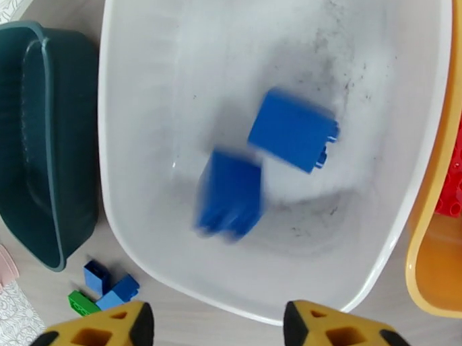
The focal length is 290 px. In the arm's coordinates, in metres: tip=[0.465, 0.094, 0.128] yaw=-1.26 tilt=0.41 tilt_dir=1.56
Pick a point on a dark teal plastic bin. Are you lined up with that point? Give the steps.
Dark teal plastic bin: pixel (37, 142)
Spot straight below the gripper: (289, 195)
Error right in the picture ≈ -0.282 m
Error up in the picture ≈ 0.021 m
Picture right, in the arm's axes = (cos(yaw), sin(yaw)) = (cos(-1.26), sin(-1.26)) = (0.306, -0.952)
Picture up, in the arm's axes = (-sin(yaw), cos(yaw)) = (0.952, 0.306)
Move = error right × picture right + error up × picture up = -0.282 × (0.306, -0.952) + 0.021 × (0.952, 0.306) = (-0.066, 0.275) m
Target = tip + move = (0.465, 0.094) + (-0.066, 0.275) = (0.399, 0.369) m
Length of the move = √((-0.066)² + 0.275²) = 0.283 m
Lined up (within 0.02 m)? 0.283 ≥ 0.02, so no
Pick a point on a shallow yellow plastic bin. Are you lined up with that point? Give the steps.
Shallow yellow plastic bin: pixel (427, 270)
Spot straight below the gripper: (289, 195)
Error right in the picture ≈ 0.099 m
Error up in the picture ≈ -0.021 m
Picture right, in the arm's axes = (cos(yaw), sin(yaw)) = (cos(-1.26), sin(-1.26)) = (0.306, -0.952)
Picture up, in the arm's axes = (-sin(yaw), cos(yaw)) = (0.952, 0.306)
Move = error right × picture right + error up × picture up = 0.099 × (0.306, -0.952) + (-0.021) × (0.952, 0.306) = (0.010, -0.101) m
Target = tip + move = (0.465, 0.094) + (0.010, -0.101) = (0.475, -0.007) m
Length of the move = √(0.010² + (-0.101)²) = 0.101 m
Lined up (within 0.02 m)? 0.101 ≥ 0.02, so no
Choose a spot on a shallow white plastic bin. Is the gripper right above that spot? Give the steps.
Shallow white plastic bin: pixel (157, 68)
Spot straight below the gripper: (289, 195)
Error right in the picture ≈ -0.081 m
Error up in the picture ≈ 0.084 m
Picture right, in the arm's axes = (cos(yaw), sin(yaw)) = (cos(-1.26), sin(-1.26)) = (0.306, -0.952)
Picture up, in the arm's axes = (-sin(yaw), cos(yaw)) = (0.952, 0.306)
Move = error right × picture right + error up × picture up = -0.081 × (0.306, -0.952) + 0.084 × (0.952, 0.306) = (0.055, 0.103) m
Target = tip + move = (0.465, 0.094) + (0.055, 0.103) = (0.520, 0.197) m
Length of the move = √(0.055² + 0.103²) = 0.117 m
Lined up (within 0.02 m)? 0.117 ≥ 0.02, so no
